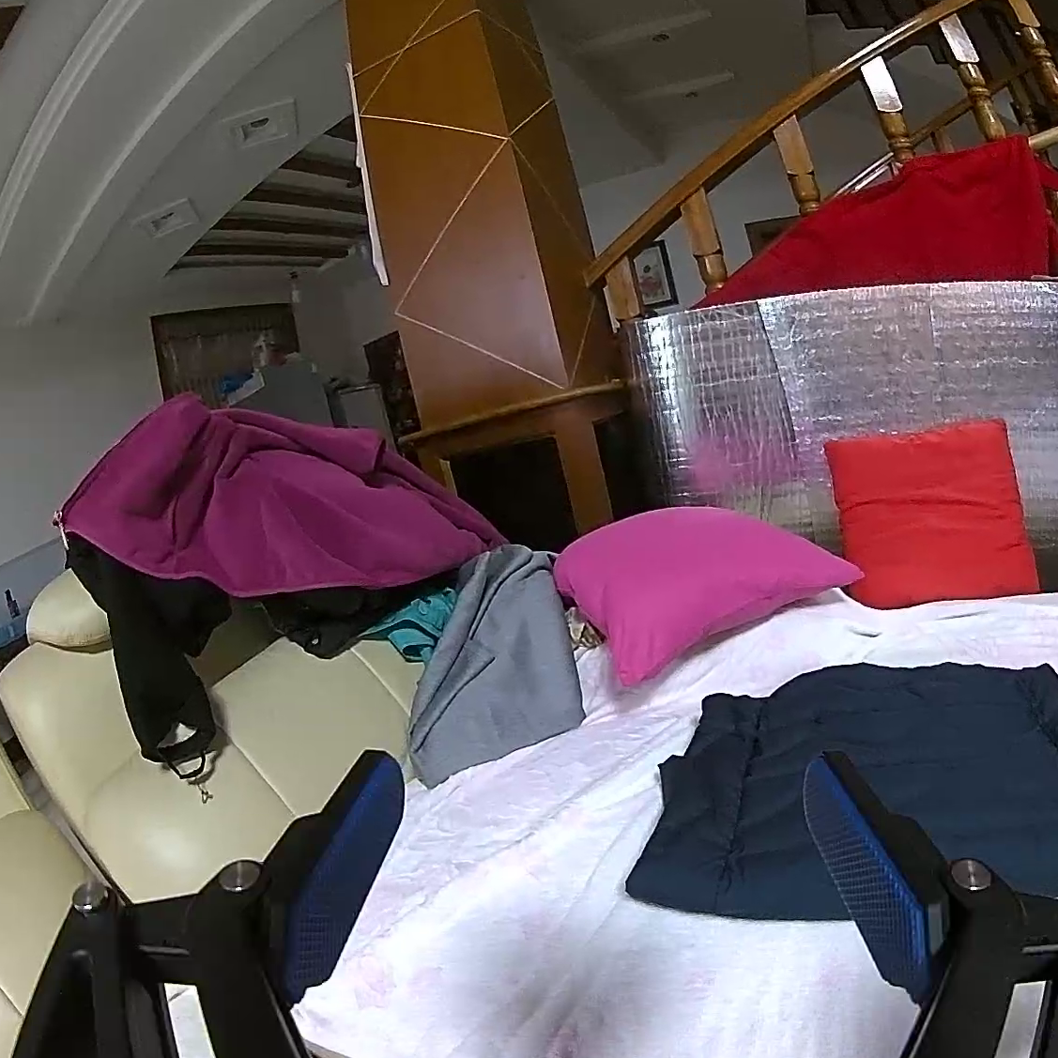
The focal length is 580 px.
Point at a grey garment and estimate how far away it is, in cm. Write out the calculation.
Position in the image: (498, 663)
Edge pixels: (420, 676), (572, 645)
Span in the image = sqrt((572 - 420)^2 + (676 - 645)^2) = 155 px
Actual span ≈ 23.3 cm
Distance = focal length * actual span / span in the image = 580 * 23.3 / 155 = 87.2 cm
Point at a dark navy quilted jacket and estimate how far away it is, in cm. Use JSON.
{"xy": [911, 785], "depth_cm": 43.9}
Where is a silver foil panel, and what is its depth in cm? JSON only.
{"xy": [864, 372], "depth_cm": 102.6}
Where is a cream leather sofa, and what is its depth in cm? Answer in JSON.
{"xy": [131, 804], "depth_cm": 45.5}
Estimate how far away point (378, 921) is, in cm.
50.8
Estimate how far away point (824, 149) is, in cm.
308.9
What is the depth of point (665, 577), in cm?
79.6
